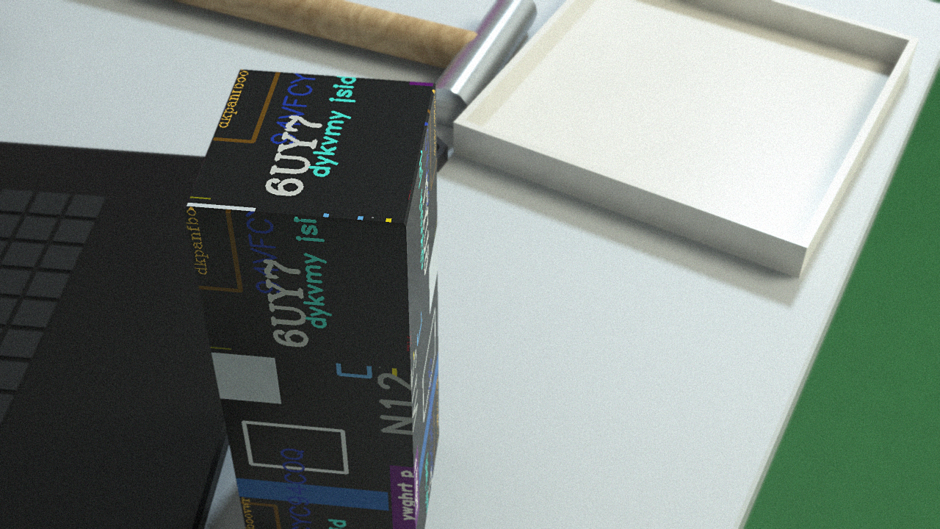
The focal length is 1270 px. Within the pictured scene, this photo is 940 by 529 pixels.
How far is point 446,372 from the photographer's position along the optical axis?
58.6 cm

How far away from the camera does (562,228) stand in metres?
0.658

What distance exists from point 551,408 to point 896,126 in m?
0.293

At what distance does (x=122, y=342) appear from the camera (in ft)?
1.908

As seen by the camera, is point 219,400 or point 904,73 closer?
point 219,400

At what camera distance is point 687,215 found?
2.114 feet

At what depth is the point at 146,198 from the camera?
65.3 centimetres

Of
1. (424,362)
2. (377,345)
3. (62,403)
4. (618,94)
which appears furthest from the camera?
(618,94)

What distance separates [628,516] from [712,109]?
28.5 cm

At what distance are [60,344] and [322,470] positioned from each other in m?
0.181

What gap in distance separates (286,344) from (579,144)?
0.324 metres

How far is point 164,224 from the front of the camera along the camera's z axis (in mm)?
639

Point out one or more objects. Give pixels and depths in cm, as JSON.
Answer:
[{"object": "tray", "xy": [695, 116], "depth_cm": 72.3}]

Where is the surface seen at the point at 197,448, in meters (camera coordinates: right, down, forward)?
(-0.116, 0.078, 0.538)

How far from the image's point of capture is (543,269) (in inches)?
25.05

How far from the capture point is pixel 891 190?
2.006 metres

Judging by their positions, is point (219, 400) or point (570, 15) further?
point (570, 15)

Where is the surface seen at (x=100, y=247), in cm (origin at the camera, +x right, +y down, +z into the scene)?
(-18.2, -0.9, 62.6)
